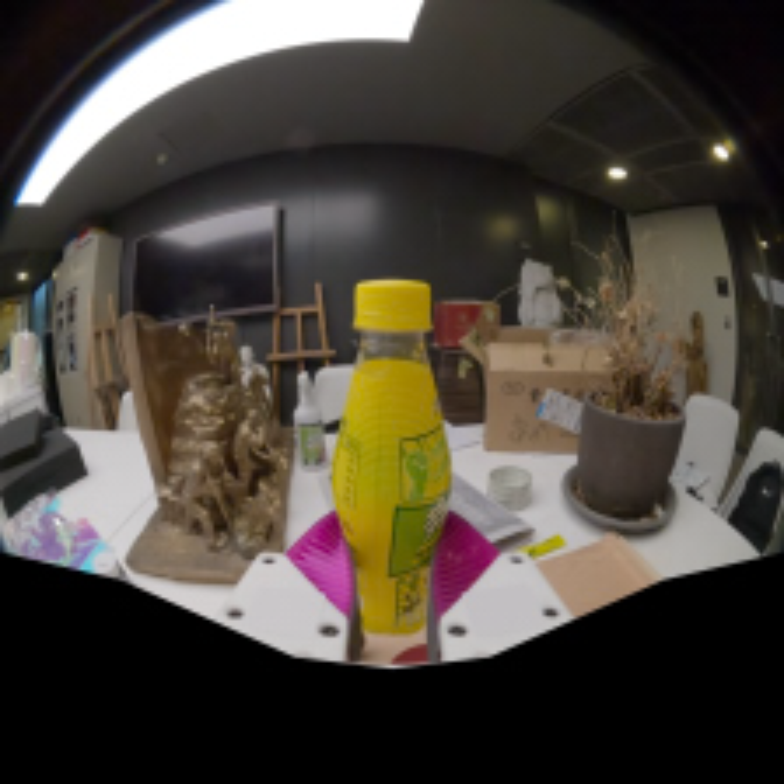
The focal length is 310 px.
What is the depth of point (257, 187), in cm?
193.4
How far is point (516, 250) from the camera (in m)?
2.343
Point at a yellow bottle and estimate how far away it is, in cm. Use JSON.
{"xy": [390, 470], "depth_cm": 10.2}
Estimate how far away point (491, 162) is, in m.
2.146
